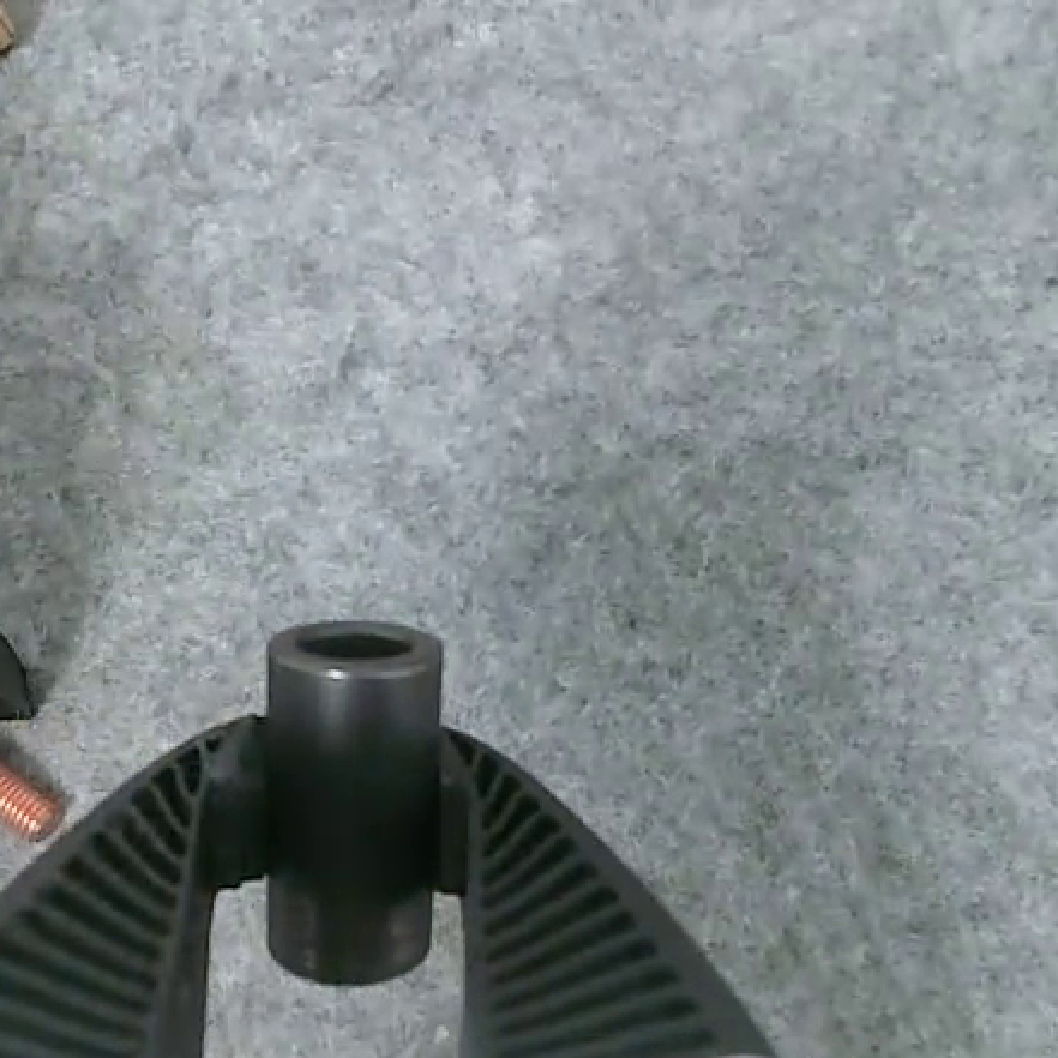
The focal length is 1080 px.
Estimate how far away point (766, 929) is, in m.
0.205
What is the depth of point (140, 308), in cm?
24.9
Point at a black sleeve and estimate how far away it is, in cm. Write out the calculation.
Position in the image: (356, 804)
Opposite edges: (350, 983), (357, 623)
Span in pixels = √((357 − 350)² + (983 − 623)²) = 360 px
Actual span ≈ 4.1 cm
Depth = focal length × actual span ÷ span in pixels = 1080 × 4.1 ÷ 360 = 12.3 cm
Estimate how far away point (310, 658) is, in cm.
11.8
